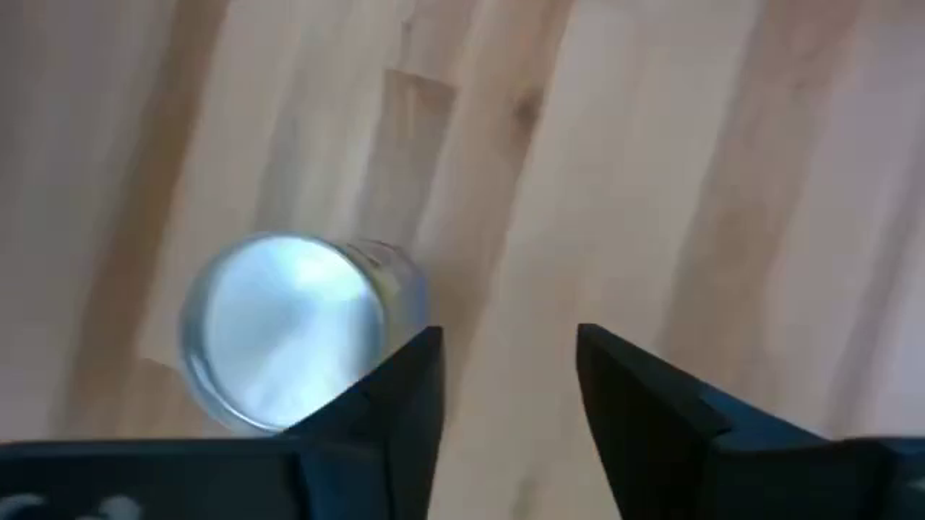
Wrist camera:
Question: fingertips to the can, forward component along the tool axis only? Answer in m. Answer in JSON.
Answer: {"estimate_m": 0.031}

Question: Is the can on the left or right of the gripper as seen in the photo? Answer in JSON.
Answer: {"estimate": "left"}

